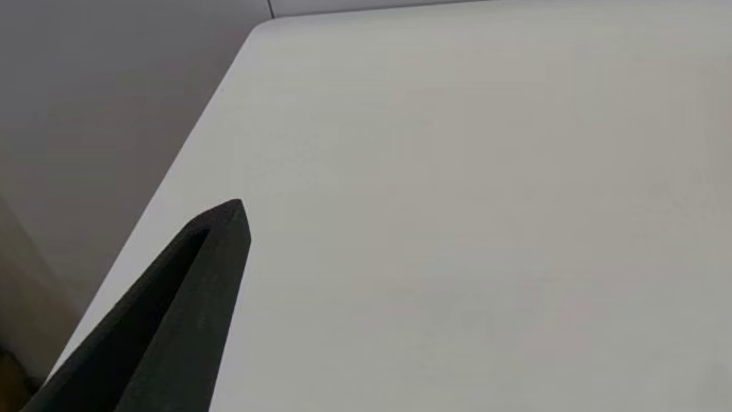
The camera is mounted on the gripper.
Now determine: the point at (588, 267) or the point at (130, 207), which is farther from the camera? The point at (130, 207)
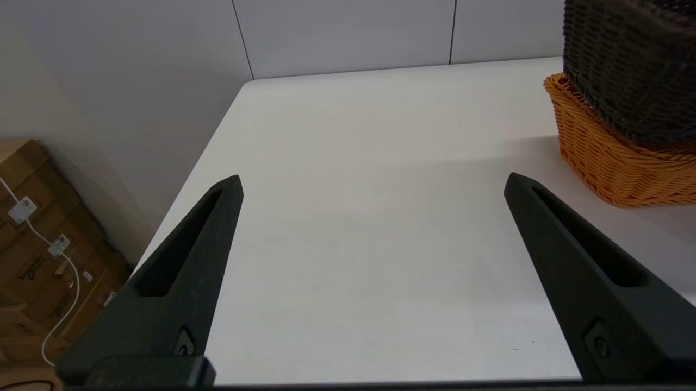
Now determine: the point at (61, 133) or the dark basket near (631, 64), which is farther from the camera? The point at (61, 133)
